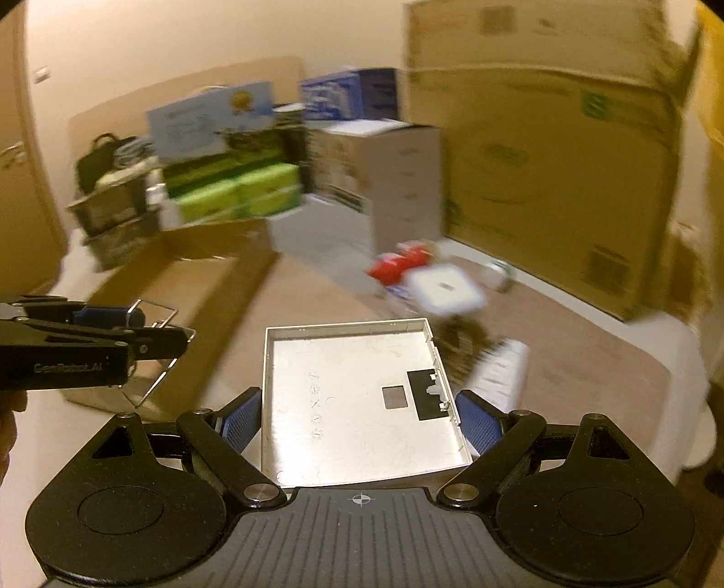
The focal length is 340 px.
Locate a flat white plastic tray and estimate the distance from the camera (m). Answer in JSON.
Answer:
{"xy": [356, 398], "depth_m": 0.139}

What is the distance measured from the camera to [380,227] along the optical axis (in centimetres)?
46.6

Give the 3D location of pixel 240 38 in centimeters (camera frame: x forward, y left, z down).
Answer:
(138.6, 65.7, -140.7)

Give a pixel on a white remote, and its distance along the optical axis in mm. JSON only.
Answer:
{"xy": [499, 371], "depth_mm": 277}

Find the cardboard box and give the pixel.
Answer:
(197,289)

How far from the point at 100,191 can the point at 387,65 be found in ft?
4.039

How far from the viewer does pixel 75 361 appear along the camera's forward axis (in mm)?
103

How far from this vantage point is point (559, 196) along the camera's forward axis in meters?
0.339

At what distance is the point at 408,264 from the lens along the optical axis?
0.378 metres

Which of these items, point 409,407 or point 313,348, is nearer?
point 409,407

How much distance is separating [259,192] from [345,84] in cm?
27.7

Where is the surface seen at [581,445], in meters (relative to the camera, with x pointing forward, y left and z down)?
(0.064, -0.053, 0.036)

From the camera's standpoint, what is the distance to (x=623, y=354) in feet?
0.918

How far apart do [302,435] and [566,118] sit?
38.6 centimetres

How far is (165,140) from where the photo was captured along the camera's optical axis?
54.1cm

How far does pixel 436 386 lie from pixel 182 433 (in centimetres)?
10.5

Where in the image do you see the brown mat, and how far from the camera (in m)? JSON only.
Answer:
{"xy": [567, 362], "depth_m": 0.287}

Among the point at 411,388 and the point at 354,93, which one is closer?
the point at 411,388

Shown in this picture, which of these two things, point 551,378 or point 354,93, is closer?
point 551,378

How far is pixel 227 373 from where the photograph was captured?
12.57 inches

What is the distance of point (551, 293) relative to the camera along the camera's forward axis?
1.258ft
